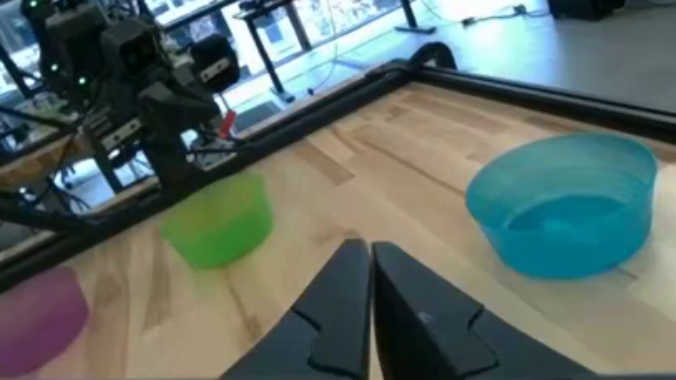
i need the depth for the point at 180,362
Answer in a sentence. Along the camera's viewing axis, the point at 180,362 is 42.4 centimeters out.
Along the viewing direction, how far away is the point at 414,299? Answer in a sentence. The point at 414,299 is at a depth of 8.1 centimeters.
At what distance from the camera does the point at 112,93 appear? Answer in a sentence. In this image, the depth of the point at 112,93 is roughly 54.8 centimeters.
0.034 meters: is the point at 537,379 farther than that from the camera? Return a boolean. True
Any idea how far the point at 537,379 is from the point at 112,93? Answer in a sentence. The point at 537,379 and the point at 112,93 sit about 56.2 centimeters from each other.
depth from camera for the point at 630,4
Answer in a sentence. Measured from the camera, the point at 630,4 is 359.2 centimeters away.
